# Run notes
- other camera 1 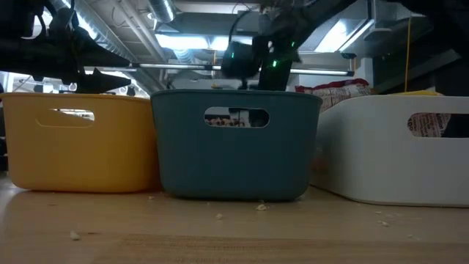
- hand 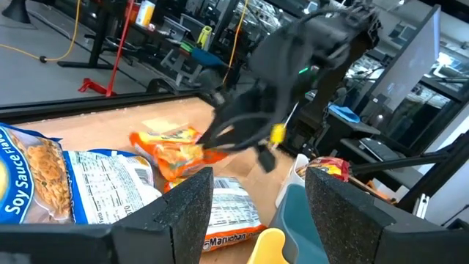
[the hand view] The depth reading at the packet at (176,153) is 368 mm.
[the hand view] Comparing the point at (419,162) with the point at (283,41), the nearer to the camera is the point at (283,41).
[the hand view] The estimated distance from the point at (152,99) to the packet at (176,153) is 277 mm.
